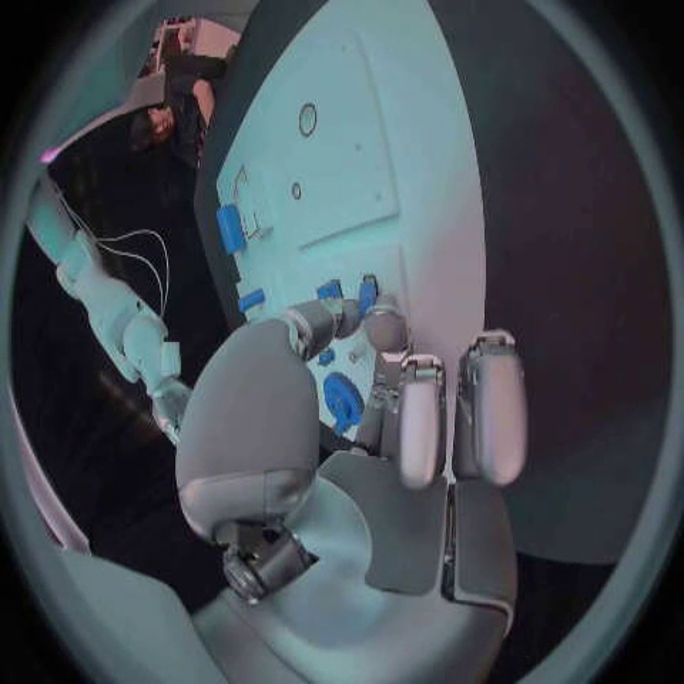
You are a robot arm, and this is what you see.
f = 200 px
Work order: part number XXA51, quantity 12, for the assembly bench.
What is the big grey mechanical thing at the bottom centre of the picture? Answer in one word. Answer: Hand
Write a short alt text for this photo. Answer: Robot hand handling blue parts on a white board
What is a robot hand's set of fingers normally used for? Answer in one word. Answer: Grasping
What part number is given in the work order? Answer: XXA51
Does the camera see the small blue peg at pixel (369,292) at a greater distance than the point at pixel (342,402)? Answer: No.
